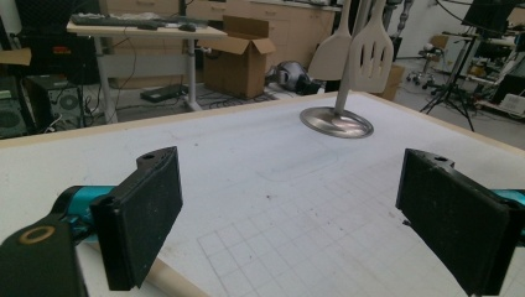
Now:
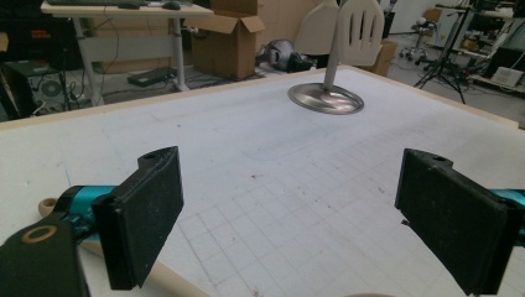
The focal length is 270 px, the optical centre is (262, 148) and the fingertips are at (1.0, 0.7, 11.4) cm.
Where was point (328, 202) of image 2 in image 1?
[340, 224]
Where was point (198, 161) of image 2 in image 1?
[215, 180]
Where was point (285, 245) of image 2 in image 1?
[299, 265]
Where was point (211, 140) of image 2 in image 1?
[227, 160]
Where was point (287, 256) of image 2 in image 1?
[302, 276]
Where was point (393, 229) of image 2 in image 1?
[404, 254]
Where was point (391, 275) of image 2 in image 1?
out of view
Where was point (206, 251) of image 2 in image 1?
[224, 268]
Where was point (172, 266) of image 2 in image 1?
[193, 281]
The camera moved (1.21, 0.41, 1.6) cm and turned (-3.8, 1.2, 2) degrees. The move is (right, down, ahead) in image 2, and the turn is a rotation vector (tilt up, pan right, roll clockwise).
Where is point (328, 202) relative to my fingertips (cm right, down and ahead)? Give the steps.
Match in image 1: (340, 224)
Lens distortion: small
Without the rotation = (340, 224) rotated by (3.8, -1.2, -2) degrees = (335, 202)
Parallax in x = 335 - 328 = 7 px, too small to triangulate
Estimated depth ≈ 28.2 cm
Right of the camera = (x - centre x) * depth / focal length = (328 - 262) * 28.2 / 270 = 6.9 cm
Down from the camera = (y - centre y) * depth / focal length = (202 - 148) * 28.2 / 270 = 5.6 cm
From the fingertips = (right, down, depth) - fingertips = (6.9, 5.6, 28.2) - (1.0, 0.7, 11.4) = (5.9, 4.9, 16.8) cm
Between the fingers? no
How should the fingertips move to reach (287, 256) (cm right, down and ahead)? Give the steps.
Match in image 1: (302, 276)
Lens distortion: small
Without the rotation = (302, 276) rotated by (3.8, -1.2, -2) degrees = (299, 253)
Parallax in x = 299 - 287 = 12 px
Pixels from centre = 299 - 262 = 37 px
Depth = (focal length * move right - pixels from centre * move ahead) / parallax = (270 * 1.21 - 37 * 1.6) / 12 = (326.7 - 59.2) / 12 = 267.5 / 12 = 22.3 cm
Right of the camera = (x - centre x) * depth / focal length = (287 - 262) * 22.3 / 270 = 2.1 cm
Down from the camera = (y - centre y) * depth / focal length = (256 - 148) * 22.3 / 270 = 8.9 cm
From the fingertips = (right, down, depth) - fingertips = (2.1, 8.9, 22.3) - (1.0, 0.7, 11.4) = (1.1, 8.2, 10.9) cm
Between the fingers? no
